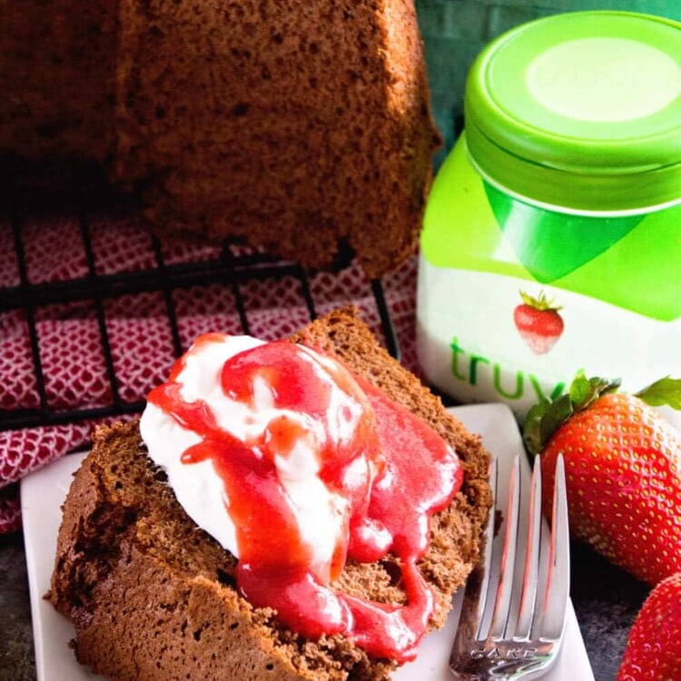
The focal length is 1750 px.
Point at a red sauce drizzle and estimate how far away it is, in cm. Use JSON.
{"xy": [350, 468], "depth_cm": 40.6}
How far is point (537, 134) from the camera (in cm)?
42.6
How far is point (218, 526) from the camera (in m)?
0.39
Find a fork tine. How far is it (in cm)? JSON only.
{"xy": [479, 577], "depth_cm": 42.5}
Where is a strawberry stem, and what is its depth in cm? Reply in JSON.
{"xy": [563, 409], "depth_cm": 44.8}
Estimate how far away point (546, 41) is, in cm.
45.9
